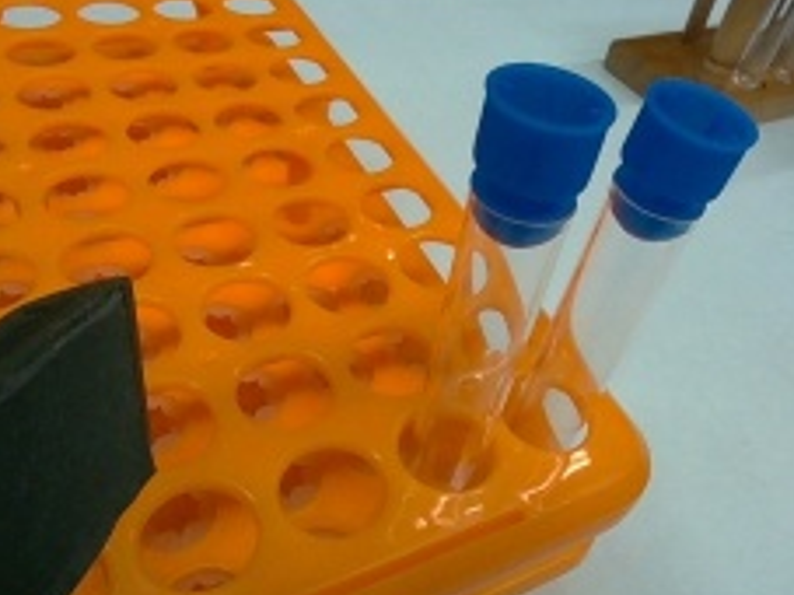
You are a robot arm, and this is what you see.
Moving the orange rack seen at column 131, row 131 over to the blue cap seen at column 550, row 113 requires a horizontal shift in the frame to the right.
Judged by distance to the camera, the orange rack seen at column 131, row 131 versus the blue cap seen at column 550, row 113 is farther.
